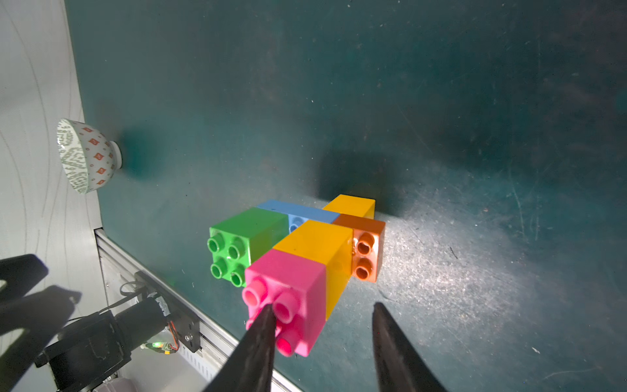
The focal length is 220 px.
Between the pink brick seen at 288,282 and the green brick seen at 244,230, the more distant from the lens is the green brick.
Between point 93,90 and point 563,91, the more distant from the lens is point 93,90.
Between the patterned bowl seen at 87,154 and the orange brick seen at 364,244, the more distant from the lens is the patterned bowl.
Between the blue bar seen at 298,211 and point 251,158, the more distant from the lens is point 251,158.
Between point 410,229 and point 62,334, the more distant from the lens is point 62,334.
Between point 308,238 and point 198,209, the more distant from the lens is point 198,209.
